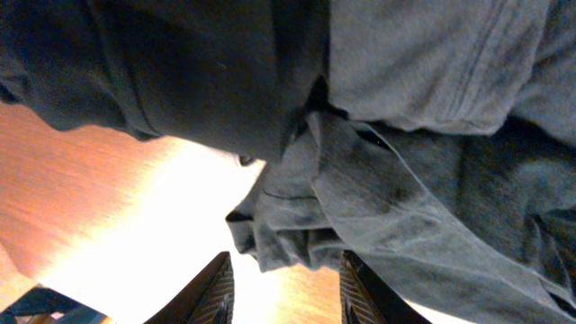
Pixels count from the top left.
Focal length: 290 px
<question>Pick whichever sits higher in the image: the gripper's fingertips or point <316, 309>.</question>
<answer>The gripper's fingertips.</answer>
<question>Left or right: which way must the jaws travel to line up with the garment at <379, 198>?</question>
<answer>Right.</answer>
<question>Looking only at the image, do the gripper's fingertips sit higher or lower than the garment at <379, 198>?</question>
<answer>Lower.</answer>
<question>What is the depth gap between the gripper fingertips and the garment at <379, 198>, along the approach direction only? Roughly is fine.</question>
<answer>Approximately 47 mm.</answer>
